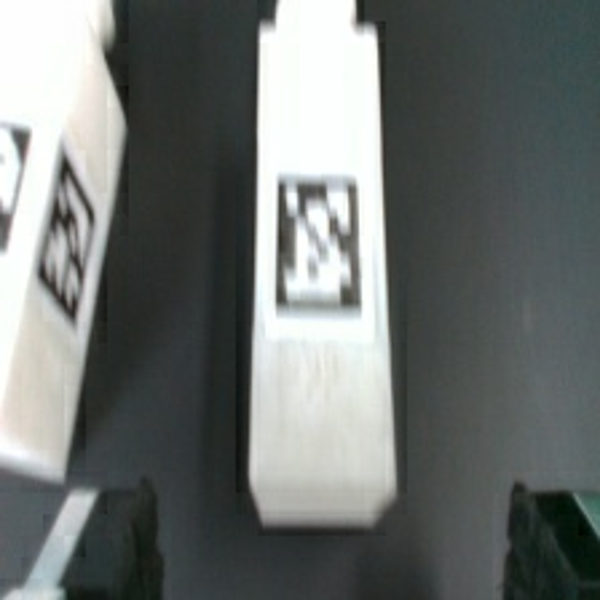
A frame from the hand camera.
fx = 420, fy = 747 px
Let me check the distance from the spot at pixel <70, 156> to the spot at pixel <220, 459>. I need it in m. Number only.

0.060

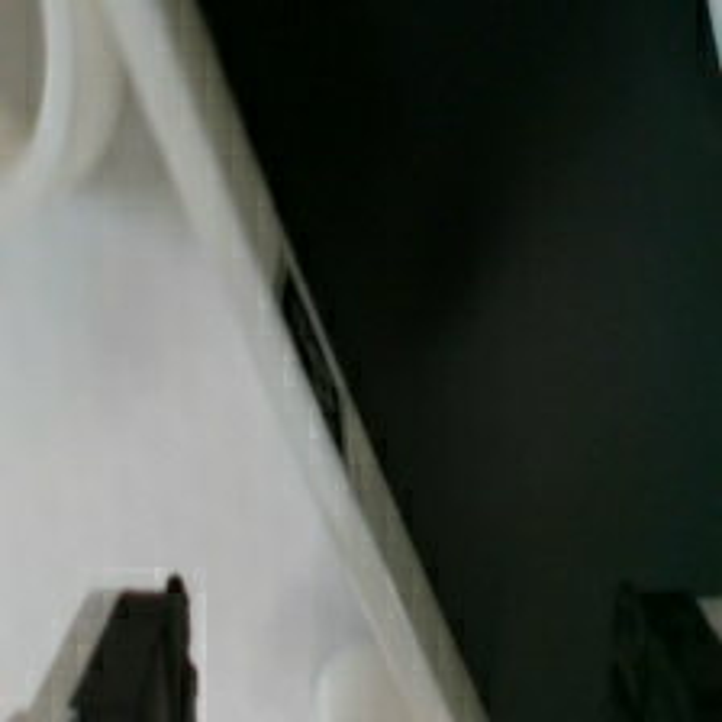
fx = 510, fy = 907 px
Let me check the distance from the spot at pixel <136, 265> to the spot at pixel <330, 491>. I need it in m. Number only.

0.055

